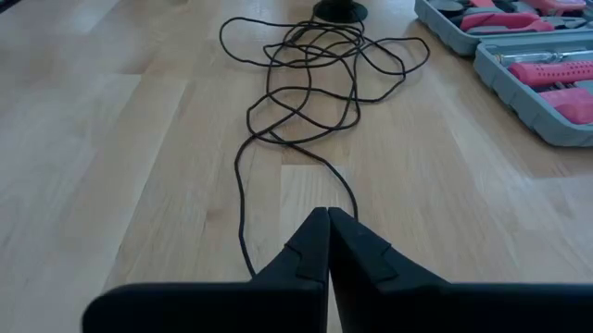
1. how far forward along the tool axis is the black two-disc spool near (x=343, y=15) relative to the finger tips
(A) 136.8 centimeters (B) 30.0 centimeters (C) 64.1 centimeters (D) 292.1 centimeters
B
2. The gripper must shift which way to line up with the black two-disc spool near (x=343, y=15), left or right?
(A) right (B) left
A
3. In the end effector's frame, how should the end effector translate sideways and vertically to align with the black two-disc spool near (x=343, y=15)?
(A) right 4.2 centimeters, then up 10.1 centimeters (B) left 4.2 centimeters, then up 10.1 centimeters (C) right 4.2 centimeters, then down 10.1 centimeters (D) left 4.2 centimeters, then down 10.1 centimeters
A
